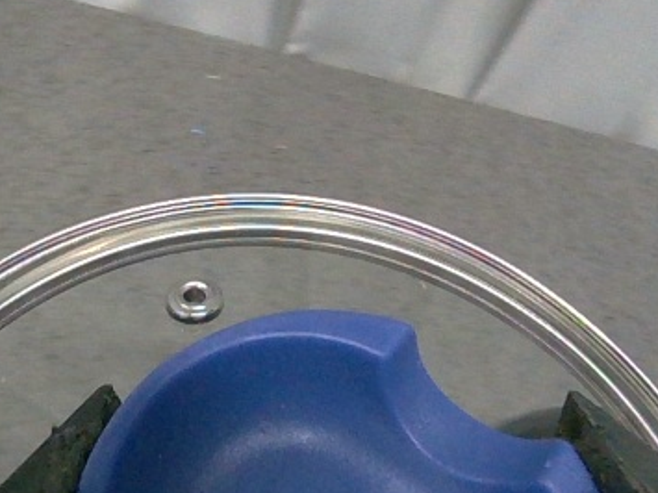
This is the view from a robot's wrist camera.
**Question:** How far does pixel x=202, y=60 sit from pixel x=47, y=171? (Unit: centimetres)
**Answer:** They're about 13.4 centimetres apart.

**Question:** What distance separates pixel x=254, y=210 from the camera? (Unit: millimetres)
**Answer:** Close to 157 millimetres.

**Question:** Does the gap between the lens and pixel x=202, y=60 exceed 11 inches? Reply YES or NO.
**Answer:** YES

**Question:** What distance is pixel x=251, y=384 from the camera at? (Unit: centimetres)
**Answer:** About 8.8 centimetres.

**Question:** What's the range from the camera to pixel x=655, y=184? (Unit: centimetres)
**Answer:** Its depth is about 48.6 centimetres.

